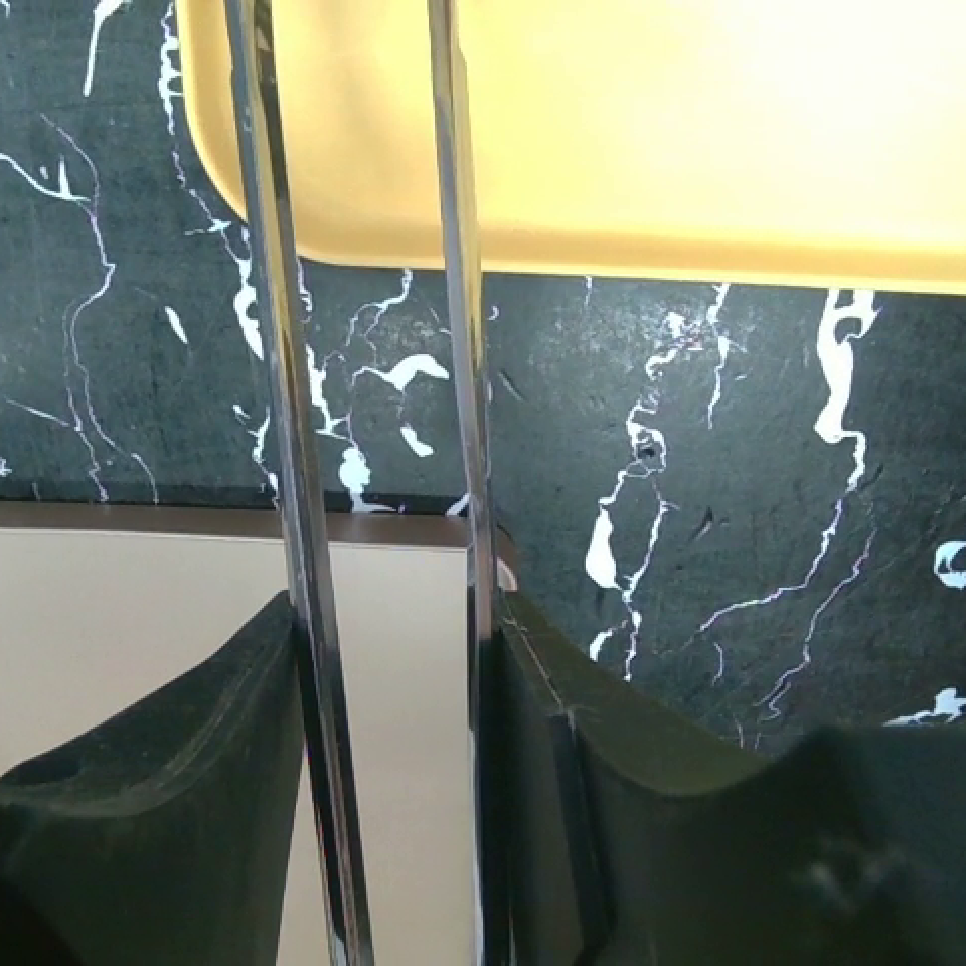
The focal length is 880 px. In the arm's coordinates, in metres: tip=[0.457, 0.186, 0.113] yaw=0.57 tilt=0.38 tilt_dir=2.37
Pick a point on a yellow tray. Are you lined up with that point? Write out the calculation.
Yellow tray: at (920, 145)
Going straight down, the gripper lands at: (429, 396)
Offset right in the image ≈ 0.108 m
Offset up in the image ≈ 0.064 m
Image right, in the arm's axes = (cos(yaw), sin(yaw)) = (cos(0.57), sin(0.57)) = (0.842, 0.540)
Image up, in the arm's axes = (-sin(yaw), cos(yaw)) = (-0.540, 0.842)
Move = offset right × image right + offset up × image up = 0.108 × (0.842, 0.540) + 0.064 × (-0.540, 0.842) = (0.056, 0.112) m
Target = tip + move = (0.457, 0.186) + (0.056, 0.112) = (0.513, 0.298) m
Distance to move = √(0.056² + 0.112²) = 0.125 m
Lined up (within 0.02 m)? 0.125 ≥ 0.02, so no
